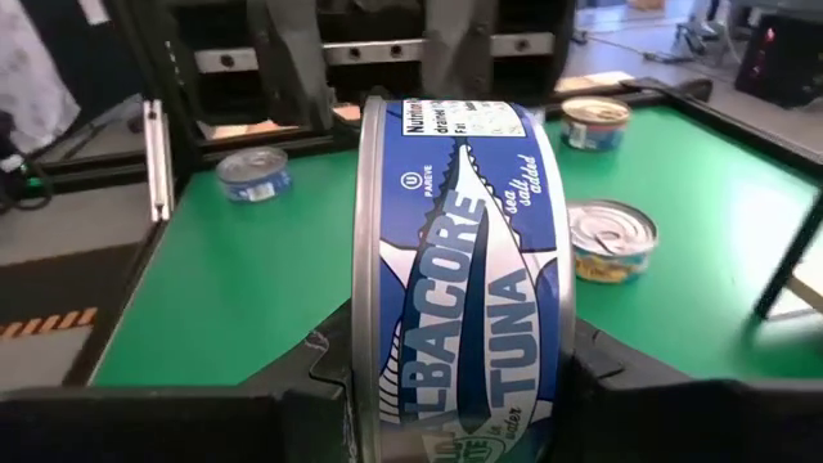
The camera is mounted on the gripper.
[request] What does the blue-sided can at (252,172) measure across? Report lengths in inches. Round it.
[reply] Around 3 inches
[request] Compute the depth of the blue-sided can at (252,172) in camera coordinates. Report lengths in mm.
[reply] Around 500 millimetres
